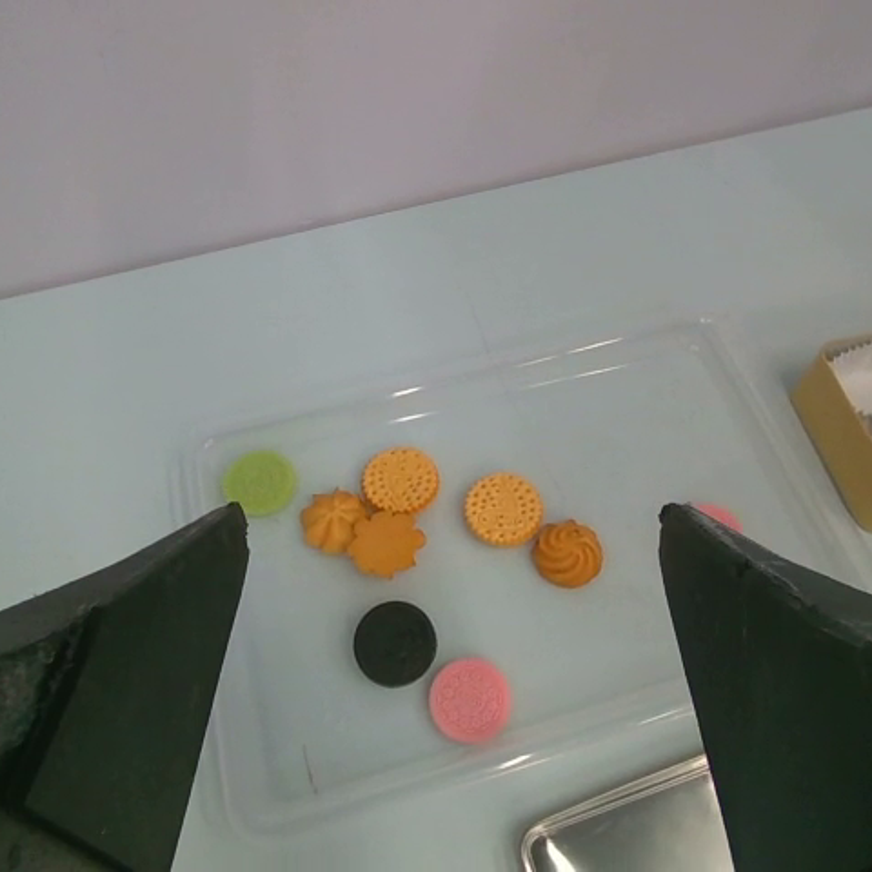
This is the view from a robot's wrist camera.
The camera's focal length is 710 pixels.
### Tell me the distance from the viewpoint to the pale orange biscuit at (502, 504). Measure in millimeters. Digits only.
435

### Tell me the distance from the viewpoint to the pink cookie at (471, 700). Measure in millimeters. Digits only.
380

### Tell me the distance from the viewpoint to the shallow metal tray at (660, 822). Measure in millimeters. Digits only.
358

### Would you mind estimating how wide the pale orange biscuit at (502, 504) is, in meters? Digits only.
0.047

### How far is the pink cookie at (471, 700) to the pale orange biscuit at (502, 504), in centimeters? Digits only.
11.6

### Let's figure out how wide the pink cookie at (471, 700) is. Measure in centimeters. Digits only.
4.3

